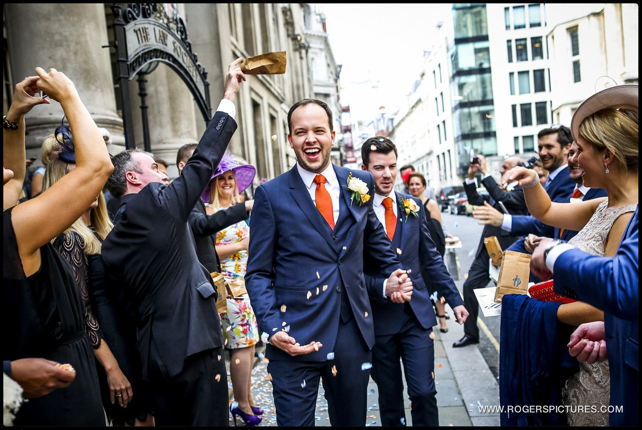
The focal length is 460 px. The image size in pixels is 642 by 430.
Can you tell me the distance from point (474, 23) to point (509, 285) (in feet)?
176

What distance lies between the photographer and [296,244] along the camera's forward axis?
9.22 ft

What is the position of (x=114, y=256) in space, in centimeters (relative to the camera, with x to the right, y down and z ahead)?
(-117, 24, 261)

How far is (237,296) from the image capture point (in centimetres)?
454

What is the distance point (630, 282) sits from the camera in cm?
153

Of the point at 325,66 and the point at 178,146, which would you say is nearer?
the point at 178,146

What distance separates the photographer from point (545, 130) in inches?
204

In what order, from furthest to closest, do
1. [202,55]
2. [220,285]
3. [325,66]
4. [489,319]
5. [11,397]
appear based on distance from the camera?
[325,66], [202,55], [489,319], [220,285], [11,397]

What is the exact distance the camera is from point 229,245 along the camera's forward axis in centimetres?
471

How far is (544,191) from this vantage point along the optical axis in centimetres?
293

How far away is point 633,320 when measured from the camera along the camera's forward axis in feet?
5.42

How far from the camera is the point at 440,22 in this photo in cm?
5306

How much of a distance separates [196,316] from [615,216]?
227 centimetres

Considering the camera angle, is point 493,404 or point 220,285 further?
point 493,404

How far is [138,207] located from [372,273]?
170 centimetres

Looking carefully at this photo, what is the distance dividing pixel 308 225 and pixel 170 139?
6.65m

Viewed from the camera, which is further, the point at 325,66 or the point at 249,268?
the point at 325,66

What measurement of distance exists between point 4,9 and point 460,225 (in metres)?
22.1

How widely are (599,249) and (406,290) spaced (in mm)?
1149

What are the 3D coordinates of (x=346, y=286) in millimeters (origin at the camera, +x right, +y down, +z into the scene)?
(161, 443, 2842)

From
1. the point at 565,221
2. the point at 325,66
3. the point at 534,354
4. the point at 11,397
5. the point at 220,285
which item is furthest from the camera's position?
the point at 325,66

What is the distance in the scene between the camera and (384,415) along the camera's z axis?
3.57 metres

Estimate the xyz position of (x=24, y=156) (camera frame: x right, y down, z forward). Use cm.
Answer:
(-145, -28, 224)
